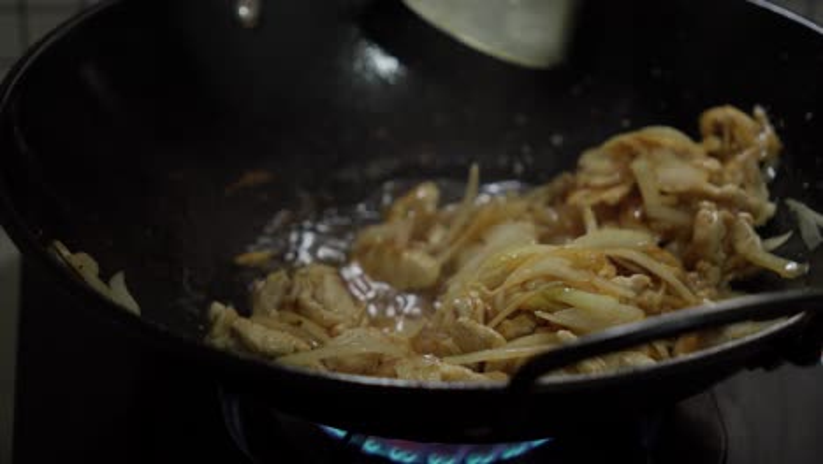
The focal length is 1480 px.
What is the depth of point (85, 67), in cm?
57.0
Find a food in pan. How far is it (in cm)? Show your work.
Pixel: (530, 264)
Endpoints: (213, 343), (767, 195)
Apparent size = sqrt((767 - 213)**2 + (343 - 195)**2) = 573 px
True size ~ 22.0 cm
Depth = focal length * true size / apparent size = 1480 * 22.0 / 573 = 56.8 cm
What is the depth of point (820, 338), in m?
0.454
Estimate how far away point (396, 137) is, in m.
0.662
